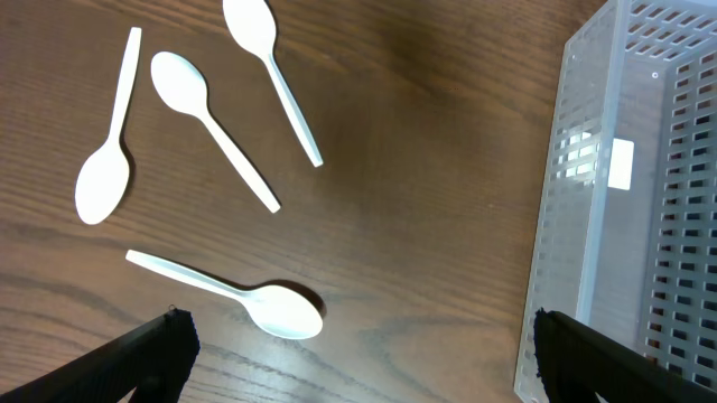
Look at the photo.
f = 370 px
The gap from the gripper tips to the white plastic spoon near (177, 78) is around 28.9 centimetres.
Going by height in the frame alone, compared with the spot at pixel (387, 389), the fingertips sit higher.
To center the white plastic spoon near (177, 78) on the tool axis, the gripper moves 15.3 centimetres to the left and 3.2 centimetres up.
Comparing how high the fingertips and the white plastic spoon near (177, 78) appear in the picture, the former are lower.
